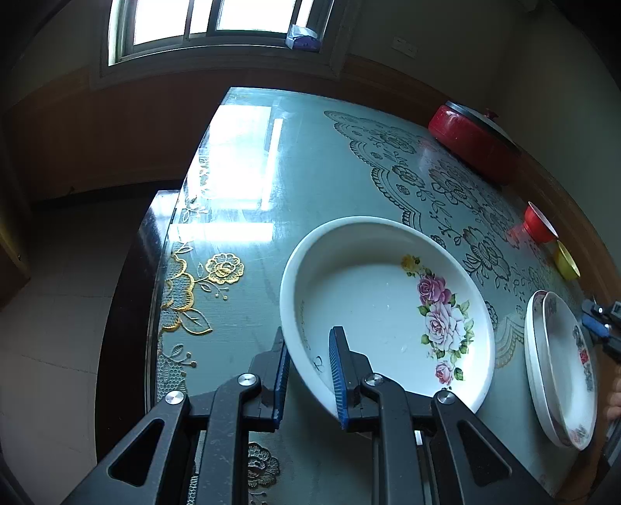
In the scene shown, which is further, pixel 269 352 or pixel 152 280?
pixel 152 280

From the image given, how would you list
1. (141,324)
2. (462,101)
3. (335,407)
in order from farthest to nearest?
(462,101), (141,324), (335,407)

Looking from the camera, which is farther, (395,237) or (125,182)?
(125,182)

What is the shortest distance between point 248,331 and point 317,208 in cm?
13.3

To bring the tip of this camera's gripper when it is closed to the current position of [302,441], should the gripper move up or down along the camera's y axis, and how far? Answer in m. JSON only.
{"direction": "down", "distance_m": 0.055}

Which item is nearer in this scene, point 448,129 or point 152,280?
point 152,280

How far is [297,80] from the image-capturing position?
0.93 metres

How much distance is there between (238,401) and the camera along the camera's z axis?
0.07 m

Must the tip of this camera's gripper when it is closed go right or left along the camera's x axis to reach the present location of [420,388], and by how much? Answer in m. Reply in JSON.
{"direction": "right", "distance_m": 0.070}

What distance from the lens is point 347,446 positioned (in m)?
0.10

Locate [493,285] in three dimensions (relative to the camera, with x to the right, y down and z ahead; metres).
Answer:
(0.216, 0.017, 0.219)

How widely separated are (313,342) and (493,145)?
0.70 metres

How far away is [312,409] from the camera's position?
115 millimetres

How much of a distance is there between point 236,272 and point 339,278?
71mm

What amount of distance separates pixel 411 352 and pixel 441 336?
1.18 inches

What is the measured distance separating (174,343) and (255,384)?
74mm

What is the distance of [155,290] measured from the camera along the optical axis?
0.14m

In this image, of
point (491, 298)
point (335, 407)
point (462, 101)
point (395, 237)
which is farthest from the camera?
point (462, 101)

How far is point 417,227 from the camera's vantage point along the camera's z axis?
9.53 inches

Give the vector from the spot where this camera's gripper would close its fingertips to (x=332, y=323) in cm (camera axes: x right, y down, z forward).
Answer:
(1.4, -0.4, 1.0)

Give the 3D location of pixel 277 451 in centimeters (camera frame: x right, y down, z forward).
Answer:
(-1.7, 9.3, 9.6)

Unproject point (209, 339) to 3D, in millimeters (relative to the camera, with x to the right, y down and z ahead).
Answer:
(-58, 40, 126)

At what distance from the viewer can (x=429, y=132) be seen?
647 mm

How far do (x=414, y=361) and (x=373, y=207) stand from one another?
16.5 centimetres

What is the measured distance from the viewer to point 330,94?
3.351ft

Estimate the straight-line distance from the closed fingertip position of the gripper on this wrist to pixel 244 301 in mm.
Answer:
47

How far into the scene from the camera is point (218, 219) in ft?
0.60
